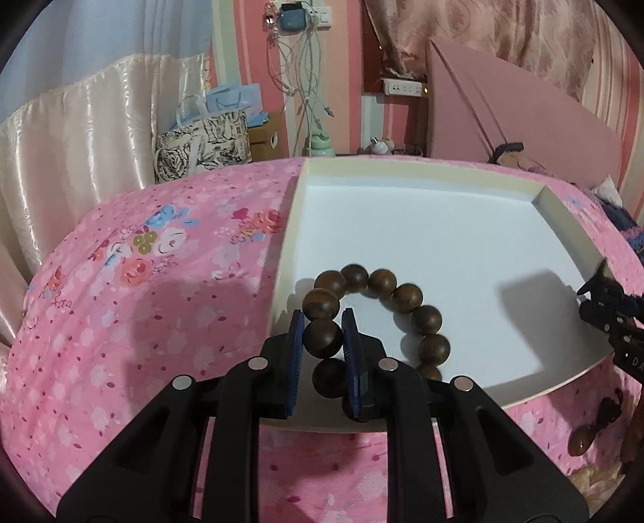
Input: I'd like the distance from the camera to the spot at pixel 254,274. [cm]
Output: 18 centimetres.
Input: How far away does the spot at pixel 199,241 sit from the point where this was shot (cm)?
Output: 20 centimetres.
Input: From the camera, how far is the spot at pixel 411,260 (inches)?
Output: 7 inches.
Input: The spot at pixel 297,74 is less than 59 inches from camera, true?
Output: Yes.
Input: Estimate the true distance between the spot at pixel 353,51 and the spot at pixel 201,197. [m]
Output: 0.80 metres.
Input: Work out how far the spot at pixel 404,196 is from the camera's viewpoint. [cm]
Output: 24 centimetres.
